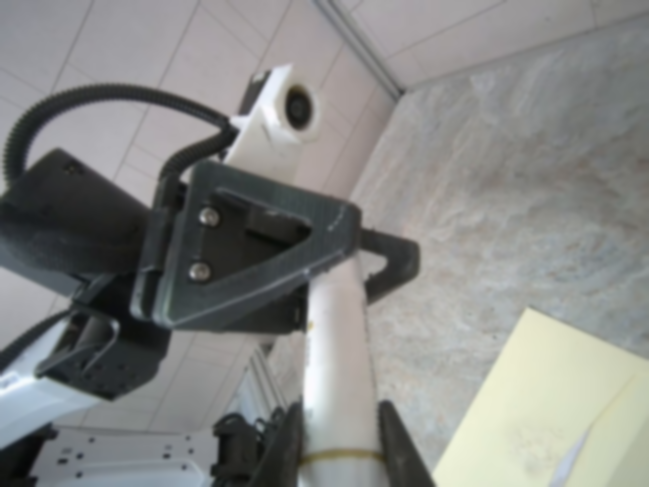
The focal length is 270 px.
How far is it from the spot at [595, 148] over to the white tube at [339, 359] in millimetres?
About 405 mm
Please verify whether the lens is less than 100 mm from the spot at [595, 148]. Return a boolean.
False
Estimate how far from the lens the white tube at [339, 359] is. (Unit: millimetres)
About 87 mm
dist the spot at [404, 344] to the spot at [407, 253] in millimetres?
About 318 mm
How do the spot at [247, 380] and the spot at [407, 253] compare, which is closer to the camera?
The spot at [407, 253]
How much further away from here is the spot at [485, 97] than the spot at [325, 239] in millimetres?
About 390 mm
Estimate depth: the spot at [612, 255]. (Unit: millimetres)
About 258 mm
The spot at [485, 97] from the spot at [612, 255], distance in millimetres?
About 327 mm
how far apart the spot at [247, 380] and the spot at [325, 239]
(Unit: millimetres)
About 733 mm
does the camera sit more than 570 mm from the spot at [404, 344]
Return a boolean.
False
